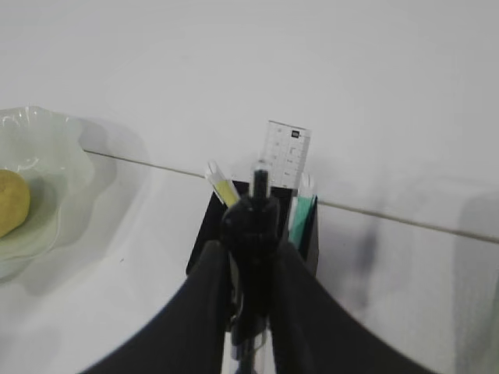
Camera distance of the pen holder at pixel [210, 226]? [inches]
About 10.5 inches.
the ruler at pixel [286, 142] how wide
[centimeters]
About 2.8 centimeters.
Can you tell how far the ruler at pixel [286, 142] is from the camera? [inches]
About 9.9 inches.
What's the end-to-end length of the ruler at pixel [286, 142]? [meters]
About 0.044 meters.
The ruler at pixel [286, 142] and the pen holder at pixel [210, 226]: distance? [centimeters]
About 7.9 centimeters.
